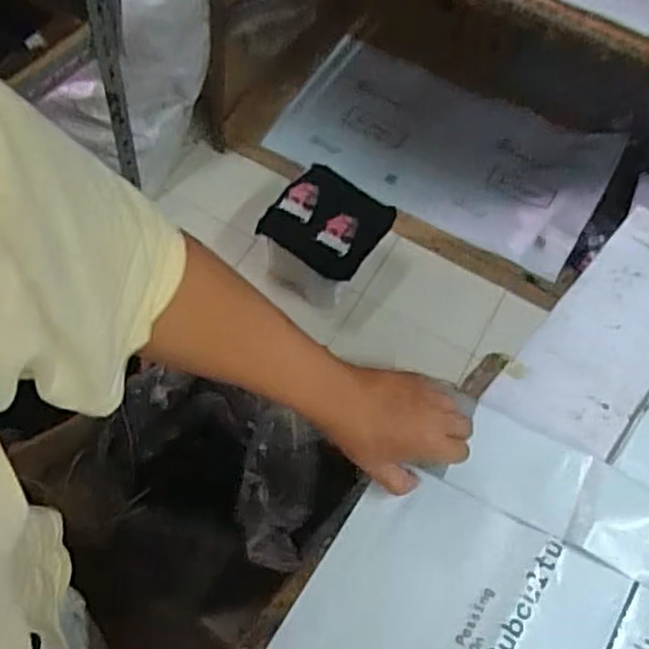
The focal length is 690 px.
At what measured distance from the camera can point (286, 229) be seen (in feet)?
5.199

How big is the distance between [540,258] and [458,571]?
1383mm

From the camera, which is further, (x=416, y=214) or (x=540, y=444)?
(x=416, y=214)

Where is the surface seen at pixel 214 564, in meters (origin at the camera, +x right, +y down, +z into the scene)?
(-0.203, 0.441, 1.274)

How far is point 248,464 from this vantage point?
879mm

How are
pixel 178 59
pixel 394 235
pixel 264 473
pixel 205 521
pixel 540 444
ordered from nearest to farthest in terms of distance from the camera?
pixel 540 444
pixel 264 473
pixel 205 521
pixel 178 59
pixel 394 235

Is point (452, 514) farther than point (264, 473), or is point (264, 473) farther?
point (264, 473)

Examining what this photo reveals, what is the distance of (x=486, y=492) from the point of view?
0.647 m

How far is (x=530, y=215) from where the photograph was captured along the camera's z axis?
1.912 meters

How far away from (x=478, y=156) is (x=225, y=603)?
1374 millimetres

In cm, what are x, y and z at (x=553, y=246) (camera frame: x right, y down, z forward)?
(62.1, -21.1, 187.7)

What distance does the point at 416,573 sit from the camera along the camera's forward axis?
2.027 feet

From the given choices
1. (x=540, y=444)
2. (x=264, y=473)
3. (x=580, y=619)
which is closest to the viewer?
(x=580, y=619)

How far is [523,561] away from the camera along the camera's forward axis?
0.617m

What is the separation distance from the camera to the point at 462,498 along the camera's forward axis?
0.646 metres

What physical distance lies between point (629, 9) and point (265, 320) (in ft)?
3.768

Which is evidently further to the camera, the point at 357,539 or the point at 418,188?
the point at 418,188

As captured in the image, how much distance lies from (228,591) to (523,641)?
0.804 metres

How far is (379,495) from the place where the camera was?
64.6 cm

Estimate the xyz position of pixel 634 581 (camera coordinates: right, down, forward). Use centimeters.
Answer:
(27.3, 22.7, 61.0)

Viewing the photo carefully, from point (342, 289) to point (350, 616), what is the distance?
1036 mm

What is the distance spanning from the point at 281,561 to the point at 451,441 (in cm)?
21.2

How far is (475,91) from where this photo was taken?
2056 mm
